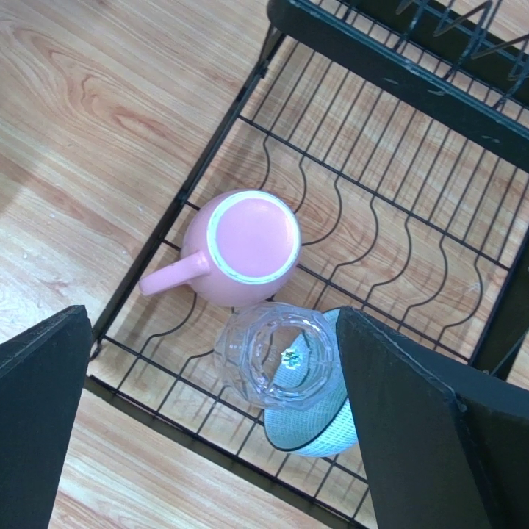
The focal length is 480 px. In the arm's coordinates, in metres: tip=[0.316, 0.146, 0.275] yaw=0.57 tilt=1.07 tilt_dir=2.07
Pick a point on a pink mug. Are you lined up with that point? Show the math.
Pink mug: pixel (242, 248)
Where the gripper would land if lowered vertically: (179, 338)
Offset right in the image ≈ 0.032 m
Offset up in the image ≈ 0.051 m
Image right, in the arm's axes = (cos(yaw), sin(yaw)) = (cos(0.57), sin(0.57)) = (0.842, 0.540)
Image up, in the arm's axes = (-sin(yaw), cos(yaw)) = (-0.540, 0.842)
Move = offset right × image right + offset up × image up = 0.032 × (0.842, 0.540) + 0.051 × (-0.540, 0.842) = (-0.001, 0.060) m
Target = tip + move = (0.316, 0.146) + (-0.001, 0.060) = (0.315, 0.206) m
Length of the move = √((-0.001)² + 0.060²) = 0.060 m
Lined up (within 0.02 m)? 0.060 ≥ 0.02, so no
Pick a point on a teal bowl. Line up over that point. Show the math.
Teal bowl: pixel (314, 425)
Where the gripper would land if lowered vertically: (179, 338)
Offset right in the image ≈ 0.082 m
Offset up in the image ≈ -0.057 m
Image right, in the arm's axes = (cos(yaw), sin(yaw)) = (cos(0.57), sin(0.57)) = (0.842, 0.540)
Image up, in the arm's axes = (-sin(yaw), cos(yaw)) = (-0.540, 0.842)
Move = offset right × image right + offset up × image up = 0.082 × (0.842, 0.540) + (-0.057) × (-0.540, 0.842) = (0.100, -0.004) m
Target = tip + move = (0.316, 0.146) + (0.100, -0.004) = (0.416, 0.142) m
Length of the move = √(0.100² + (-0.004)²) = 0.100 m
Lined up already (within 0.02 m)? 0.100 ≥ 0.02, so no
